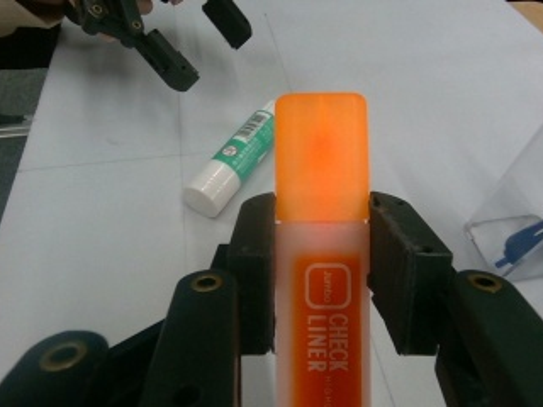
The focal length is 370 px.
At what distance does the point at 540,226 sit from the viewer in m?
0.17

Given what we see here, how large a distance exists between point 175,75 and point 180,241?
10.8cm

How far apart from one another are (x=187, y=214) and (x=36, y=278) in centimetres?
8.7

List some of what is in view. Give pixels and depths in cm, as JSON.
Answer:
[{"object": "blue pen", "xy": [542, 231], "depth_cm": 16.9}, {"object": "highlighter", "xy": [321, 221], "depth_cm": 9.2}]

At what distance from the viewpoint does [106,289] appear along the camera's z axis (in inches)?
7.98

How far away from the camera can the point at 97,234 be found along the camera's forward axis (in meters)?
0.22

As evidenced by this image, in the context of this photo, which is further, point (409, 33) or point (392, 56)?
point (409, 33)

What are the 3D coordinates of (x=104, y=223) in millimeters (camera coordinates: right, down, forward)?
(-101, 12, 228)

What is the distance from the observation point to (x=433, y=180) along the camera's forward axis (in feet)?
0.84

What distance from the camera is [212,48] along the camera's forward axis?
34.6 cm

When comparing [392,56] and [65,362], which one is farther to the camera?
[392,56]

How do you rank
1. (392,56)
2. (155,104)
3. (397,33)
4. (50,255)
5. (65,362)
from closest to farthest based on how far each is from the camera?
(65,362)
(50,255)
(155,104)
(392,56)
(397,33)

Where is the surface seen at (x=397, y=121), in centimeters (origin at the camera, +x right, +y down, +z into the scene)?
(10.2, -6.7, 29.3)

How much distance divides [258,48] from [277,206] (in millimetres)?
294

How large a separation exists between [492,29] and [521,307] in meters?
0.44

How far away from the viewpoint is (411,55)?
0.35 metres

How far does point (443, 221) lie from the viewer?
0.23m

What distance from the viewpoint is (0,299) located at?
19.9cm
